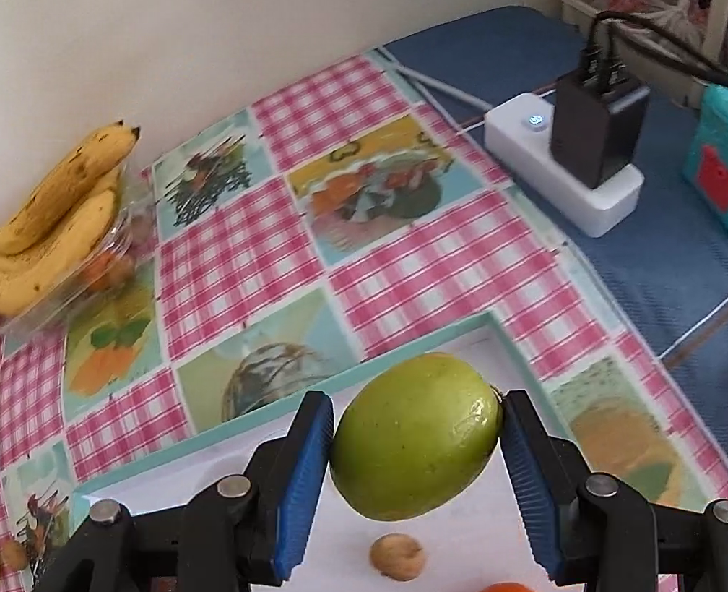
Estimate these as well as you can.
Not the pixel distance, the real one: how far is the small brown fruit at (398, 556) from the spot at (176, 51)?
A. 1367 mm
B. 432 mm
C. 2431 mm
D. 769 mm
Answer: B
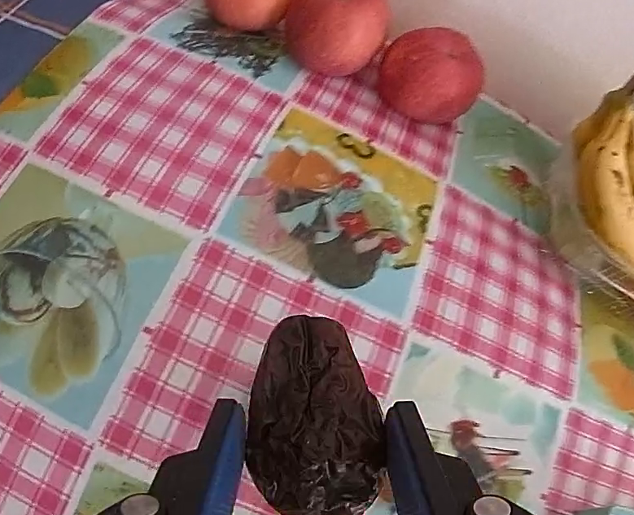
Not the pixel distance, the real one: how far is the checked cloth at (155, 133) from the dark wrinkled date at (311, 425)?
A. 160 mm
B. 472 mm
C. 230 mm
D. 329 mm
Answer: C
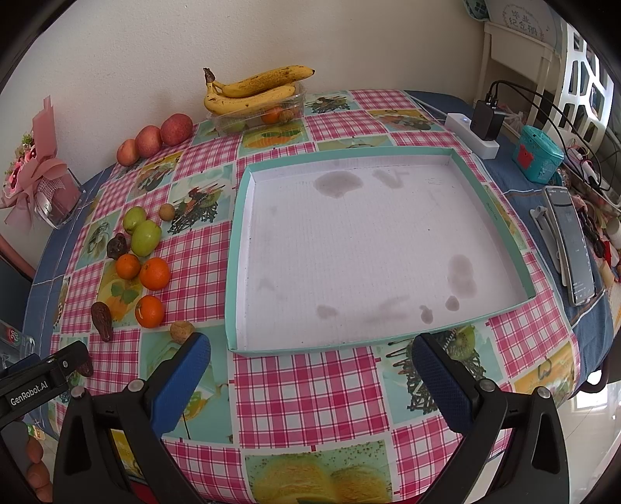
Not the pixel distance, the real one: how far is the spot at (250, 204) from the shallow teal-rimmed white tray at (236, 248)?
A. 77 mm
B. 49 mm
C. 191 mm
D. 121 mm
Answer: A
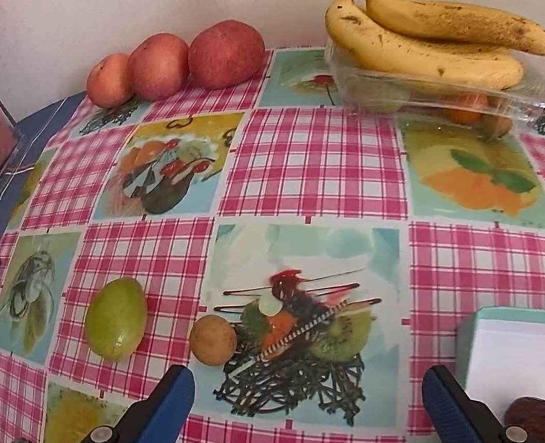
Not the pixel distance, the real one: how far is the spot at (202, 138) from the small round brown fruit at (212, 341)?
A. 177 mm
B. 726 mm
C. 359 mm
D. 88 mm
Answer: A
